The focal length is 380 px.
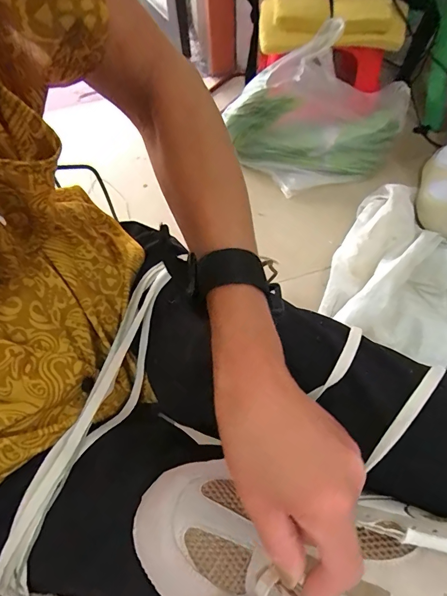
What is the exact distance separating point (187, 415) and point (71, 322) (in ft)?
0.443

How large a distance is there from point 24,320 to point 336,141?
0.848 metres

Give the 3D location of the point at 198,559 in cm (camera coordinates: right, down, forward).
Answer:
(-1.5, 15.9, 23.1)

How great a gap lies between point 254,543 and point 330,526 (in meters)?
0.078

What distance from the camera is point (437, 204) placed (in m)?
0.829

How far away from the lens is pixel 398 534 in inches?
8.52

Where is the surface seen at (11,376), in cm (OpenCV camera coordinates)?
(-14.8, 5.5, 26.6)

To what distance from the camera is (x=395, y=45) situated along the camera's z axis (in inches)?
31.90

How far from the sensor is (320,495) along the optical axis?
0.562ft

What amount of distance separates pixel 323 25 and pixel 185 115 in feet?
2.403

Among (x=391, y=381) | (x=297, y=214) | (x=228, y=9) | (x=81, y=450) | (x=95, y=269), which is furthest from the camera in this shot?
(x=228, y=9)

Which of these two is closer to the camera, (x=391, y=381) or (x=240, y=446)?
(x=240, y=446)

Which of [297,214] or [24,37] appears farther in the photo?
[297,214]

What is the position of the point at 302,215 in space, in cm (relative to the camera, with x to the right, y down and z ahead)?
(18.5, -19.2, 88.7)

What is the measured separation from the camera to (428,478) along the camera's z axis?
28.4 cm

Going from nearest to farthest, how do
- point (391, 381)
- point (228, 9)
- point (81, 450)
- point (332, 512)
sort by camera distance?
point (332, 512) < point (391, 381) < point (81, 450) < point (228, 9)

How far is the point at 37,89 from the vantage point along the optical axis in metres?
0.213

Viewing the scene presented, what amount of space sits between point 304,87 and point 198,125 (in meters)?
0.709

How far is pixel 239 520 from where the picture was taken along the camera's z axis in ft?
0.774

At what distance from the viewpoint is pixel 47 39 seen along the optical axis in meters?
0.192

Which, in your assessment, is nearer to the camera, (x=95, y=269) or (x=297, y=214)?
(x=95, y=269)

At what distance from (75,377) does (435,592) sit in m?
0.264

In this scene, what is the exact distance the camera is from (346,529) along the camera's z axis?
0.171 meters
